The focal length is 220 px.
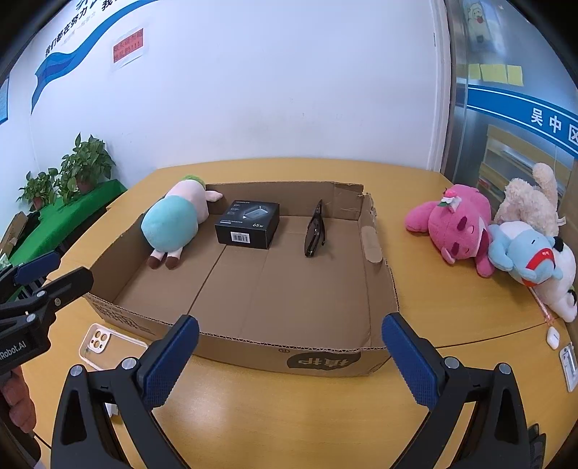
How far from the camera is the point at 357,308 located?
0.963 feet

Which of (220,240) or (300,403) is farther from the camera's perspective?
(220,240)

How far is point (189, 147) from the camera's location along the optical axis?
34.55 inches

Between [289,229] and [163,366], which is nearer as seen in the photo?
[163,366]

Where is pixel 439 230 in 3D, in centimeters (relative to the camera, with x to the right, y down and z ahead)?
(28.5, -3.6, 34.8)

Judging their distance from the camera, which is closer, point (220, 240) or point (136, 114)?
point (220, 240)

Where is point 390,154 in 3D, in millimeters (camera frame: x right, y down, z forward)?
(427, -403, 805)

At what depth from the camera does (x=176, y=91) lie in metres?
0.697

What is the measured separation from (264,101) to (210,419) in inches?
37.44

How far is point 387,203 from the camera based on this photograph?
0.540 metres

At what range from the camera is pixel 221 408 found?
0.642ft

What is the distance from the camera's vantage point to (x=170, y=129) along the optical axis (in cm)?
81.9

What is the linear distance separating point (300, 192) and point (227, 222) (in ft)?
0.540

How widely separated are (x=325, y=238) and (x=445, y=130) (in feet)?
2.652

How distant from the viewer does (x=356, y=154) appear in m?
0.831

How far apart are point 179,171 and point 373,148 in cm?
84.9

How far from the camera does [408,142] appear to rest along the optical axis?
75.4cm

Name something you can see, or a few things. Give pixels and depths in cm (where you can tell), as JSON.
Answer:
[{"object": "black charger box", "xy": [249, 224], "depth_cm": 38.9}, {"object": "clear phone case", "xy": [105, 346]}, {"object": "small white earbud case", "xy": [553, 337]}, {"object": "teal-and-white plush", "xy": [173, 224], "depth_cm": 34.9}, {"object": "open cardboard box", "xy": [325, 357], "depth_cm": 18.0}]
